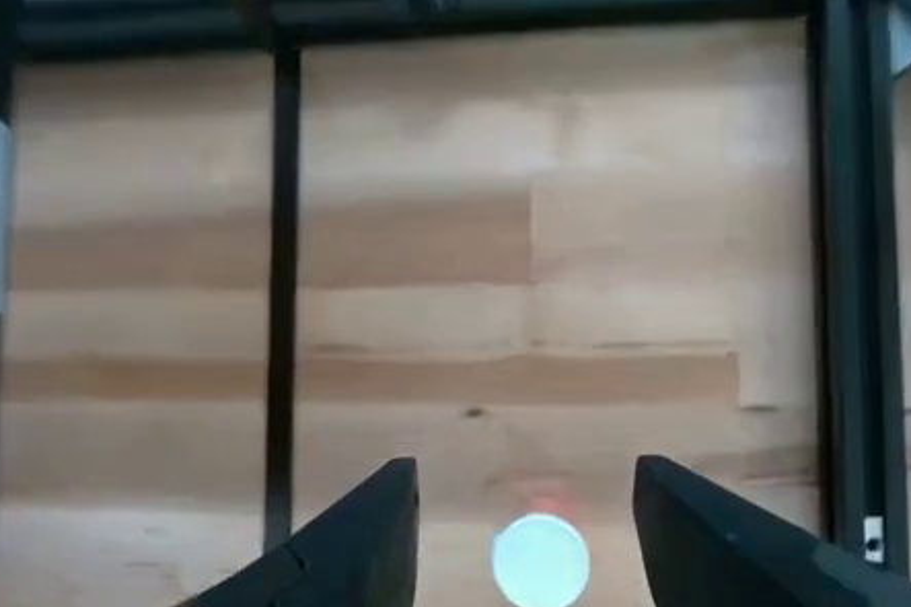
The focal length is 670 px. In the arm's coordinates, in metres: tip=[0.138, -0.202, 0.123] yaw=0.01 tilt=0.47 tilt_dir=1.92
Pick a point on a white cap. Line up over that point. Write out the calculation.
White cap: at (539, 550)
Where the gripper would land: (564, 451)
Gap right in the image ≈ -0.005 m
Gap up in the image ≈ -0.025 m
Image right, in the arm's axes = (cos(yaw), sin(yaw)) = (cos(0.01), sin(0.01)) = (1.000, 0.010)
Image up, in the arm's axes = (-sin(yaw), cos(yaw)) = (-0.010, 1.000)
Move = gap right × image right + gap up × image up = -0.005 × (1.000, 0.010) + (-0.025) × (-0.010, 1.000) = (-0.005, -0.025) m
Target = tip + move = (0.138, -0.202) + (-0.005, -0.025) = (0.133, -0.227) m
Length of the move = √((-0.005)² + (-0.025)²) = 0.025 m
Lined up before moving (within 0.02 m)? 0.025 ≥ 0.02, so no
